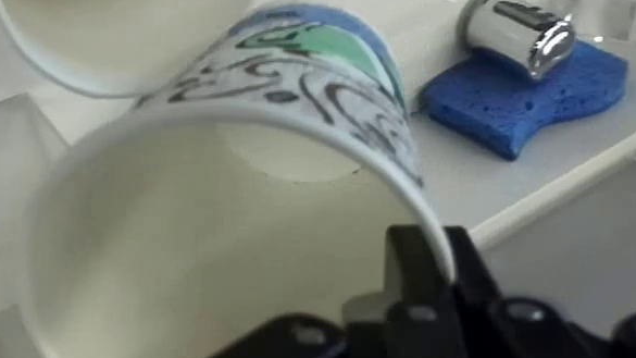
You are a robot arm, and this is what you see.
Query: Please report the distance between the lens and the blue sponge at x=523, y=96. I need it in centimeters. Return JSON.
Result: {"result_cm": 47.9}
Query: What is the distance between the camera and the spot at x=85, y=44? I need it in centimeters. Return JSON.
Result: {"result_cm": 25.6}
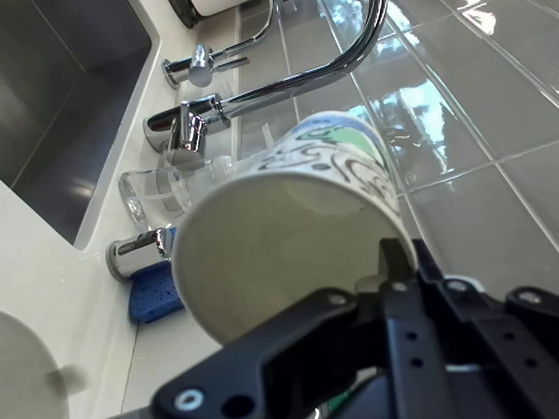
Query: Please report the distance between the lens and the grey tiled wall at x=544, y=194. I need it in centimeters. Return JSON.
Result: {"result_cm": 41.3}
Query: What is the distance between the camera and the held cup at x=291, y=248? I need it in centimeters. Return JSON.
Result: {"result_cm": 21.1}
